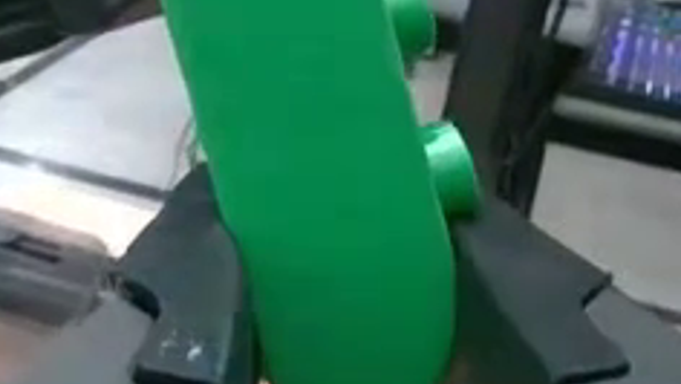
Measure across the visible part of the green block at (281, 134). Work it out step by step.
True size: about 2.0 cm
Edge pixels: (204, 156), (410, 98)
Size in pixels = sqrt((410 - 204)^2 + (156 - 98)^2) = 214 px
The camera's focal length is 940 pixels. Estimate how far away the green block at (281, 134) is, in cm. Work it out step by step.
Depth = focal length * true size / size in pixels = 940 * 2.0 / 214 = 8.8 cm
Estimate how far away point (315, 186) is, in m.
0.088
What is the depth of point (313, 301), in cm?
8.9
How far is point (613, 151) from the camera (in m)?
1.026
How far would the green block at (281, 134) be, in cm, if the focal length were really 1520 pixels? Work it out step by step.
Depth = focal length * true size / size in pixels = 1520 * 2.0 / 214 = 14.2 cm
